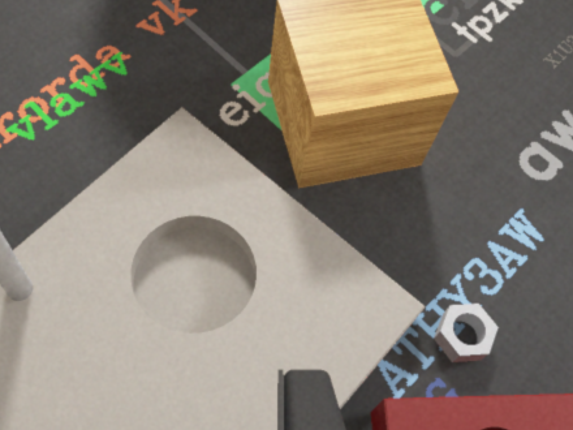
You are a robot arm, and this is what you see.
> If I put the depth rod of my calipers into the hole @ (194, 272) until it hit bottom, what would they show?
9 millimetres
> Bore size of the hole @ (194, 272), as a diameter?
39 millimetres
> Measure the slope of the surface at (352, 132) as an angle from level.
90°
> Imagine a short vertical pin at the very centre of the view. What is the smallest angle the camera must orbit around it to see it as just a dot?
26°
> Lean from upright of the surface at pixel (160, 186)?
90°
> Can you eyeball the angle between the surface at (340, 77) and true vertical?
90°
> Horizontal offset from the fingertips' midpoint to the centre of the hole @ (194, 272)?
69 millimetres
